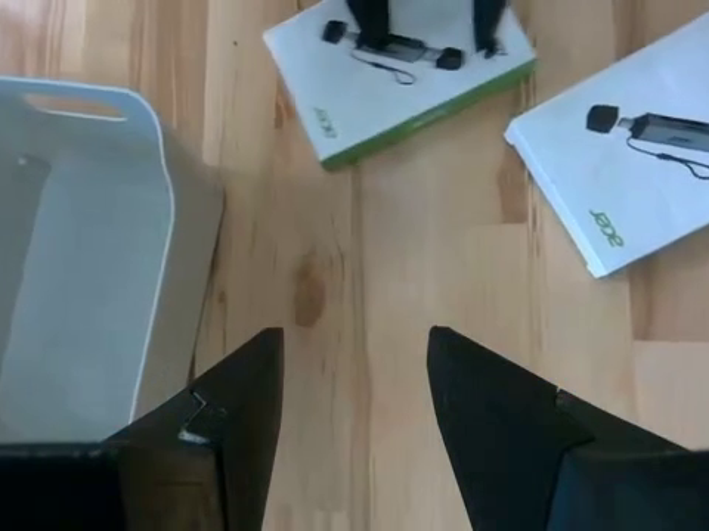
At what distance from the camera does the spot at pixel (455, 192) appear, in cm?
Around 25.4 centimetres

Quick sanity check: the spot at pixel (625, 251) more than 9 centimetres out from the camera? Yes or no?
Yes

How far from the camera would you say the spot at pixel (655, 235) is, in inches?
Around 8.7 inches

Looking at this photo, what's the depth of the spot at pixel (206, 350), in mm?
Around 265 millimetres

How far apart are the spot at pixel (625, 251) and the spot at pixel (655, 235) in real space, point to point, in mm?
Around 14 millimetres

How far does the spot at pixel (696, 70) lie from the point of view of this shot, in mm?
Around 227 millimetres

